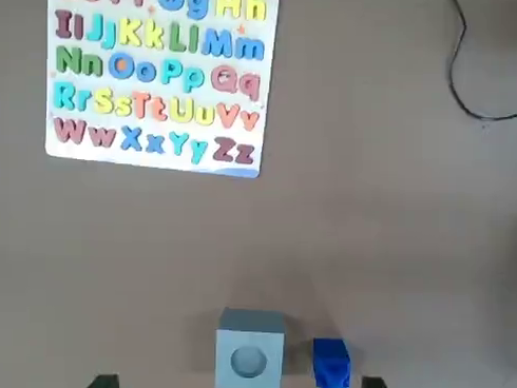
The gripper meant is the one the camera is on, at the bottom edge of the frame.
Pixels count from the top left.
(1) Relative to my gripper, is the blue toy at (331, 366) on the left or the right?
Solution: Easy: right.
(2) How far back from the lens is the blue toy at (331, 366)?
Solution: That's 22.2 in.
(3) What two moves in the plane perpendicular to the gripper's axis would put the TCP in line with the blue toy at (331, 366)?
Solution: It's 3.7 in to the right and 6.3 in down.
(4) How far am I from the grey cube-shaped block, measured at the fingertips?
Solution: 15.8 in from the fingertips.
